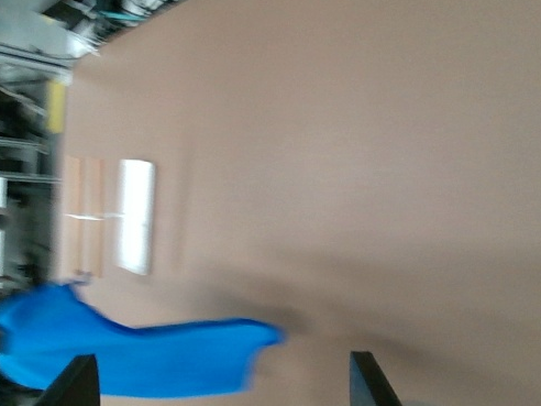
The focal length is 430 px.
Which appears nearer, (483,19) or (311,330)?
(483,19)

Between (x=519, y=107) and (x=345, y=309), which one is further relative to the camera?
(x=345, y=309)

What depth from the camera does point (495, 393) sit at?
1.300 ft

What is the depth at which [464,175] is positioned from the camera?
42.4cm

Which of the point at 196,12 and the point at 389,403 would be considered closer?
the point at 389,403

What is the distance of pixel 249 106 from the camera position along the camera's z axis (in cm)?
66.3

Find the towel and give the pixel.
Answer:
(129,352)

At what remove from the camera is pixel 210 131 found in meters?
0.74

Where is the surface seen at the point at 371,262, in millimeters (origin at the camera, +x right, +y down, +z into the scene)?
(116, 69, 498)

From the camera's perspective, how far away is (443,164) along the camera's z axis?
43.9 cm

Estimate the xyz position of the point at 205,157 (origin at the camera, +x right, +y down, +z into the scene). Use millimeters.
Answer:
(-115, -79, 745)

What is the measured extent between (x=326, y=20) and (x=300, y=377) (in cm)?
47.4

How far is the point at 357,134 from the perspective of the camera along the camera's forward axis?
516 millimetres

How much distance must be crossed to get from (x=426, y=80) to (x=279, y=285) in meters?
0.32

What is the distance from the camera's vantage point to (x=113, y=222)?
1.01 metres

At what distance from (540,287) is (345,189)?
0.740 feet

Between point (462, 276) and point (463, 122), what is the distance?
0.496ft

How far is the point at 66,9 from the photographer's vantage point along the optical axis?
1.05 meters
